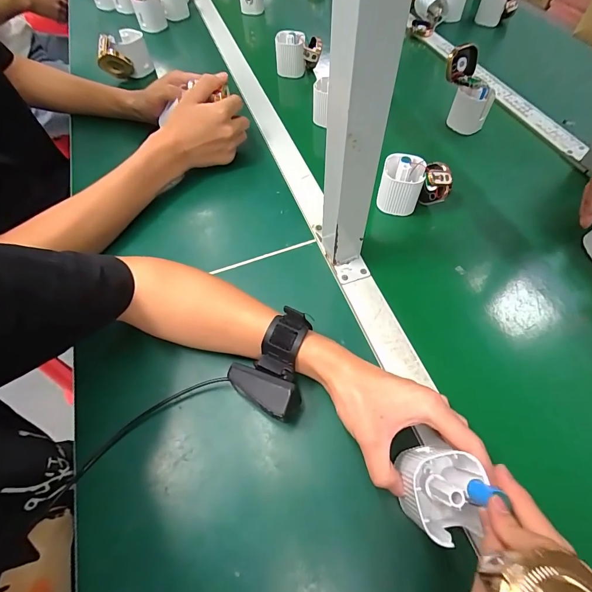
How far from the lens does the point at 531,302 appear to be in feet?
1.46

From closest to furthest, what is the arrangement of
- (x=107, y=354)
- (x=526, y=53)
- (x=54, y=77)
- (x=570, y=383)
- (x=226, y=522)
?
(x=226, y=522) → (x=107, y=354) → (x=570, y=383) → (x=54, y=77) → (x=526, y=53)

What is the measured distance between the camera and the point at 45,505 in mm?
313

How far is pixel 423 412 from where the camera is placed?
0.903 feet

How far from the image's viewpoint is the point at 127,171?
1.439ft

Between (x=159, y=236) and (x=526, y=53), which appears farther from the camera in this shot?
(x=526, y=53)

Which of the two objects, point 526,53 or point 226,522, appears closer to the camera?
point 226,522

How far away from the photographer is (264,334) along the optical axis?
32.9cm

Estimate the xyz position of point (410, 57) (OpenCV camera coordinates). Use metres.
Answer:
(0.292, -0.613, 0.813)

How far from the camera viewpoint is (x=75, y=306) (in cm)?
28.0

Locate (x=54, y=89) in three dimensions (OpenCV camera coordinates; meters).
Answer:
(-0.410, -0.355, 0.579)

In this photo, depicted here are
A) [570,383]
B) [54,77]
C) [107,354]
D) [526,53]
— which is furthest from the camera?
[526,53]

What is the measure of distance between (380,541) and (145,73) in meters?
0.85

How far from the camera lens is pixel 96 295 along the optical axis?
0.30 metres

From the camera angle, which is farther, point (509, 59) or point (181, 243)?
point (509, 59)

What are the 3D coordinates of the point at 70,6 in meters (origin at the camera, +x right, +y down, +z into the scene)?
(-0.658, -0.852, 0.973)

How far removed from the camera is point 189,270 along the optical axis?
0.36 metres

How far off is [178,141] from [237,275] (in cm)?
19.9

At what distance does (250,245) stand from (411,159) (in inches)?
9.64

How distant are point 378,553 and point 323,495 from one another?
0.06 meters

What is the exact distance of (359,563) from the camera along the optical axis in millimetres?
292

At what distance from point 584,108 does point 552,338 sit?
0.74 m

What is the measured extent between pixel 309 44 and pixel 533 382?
0.71 meters
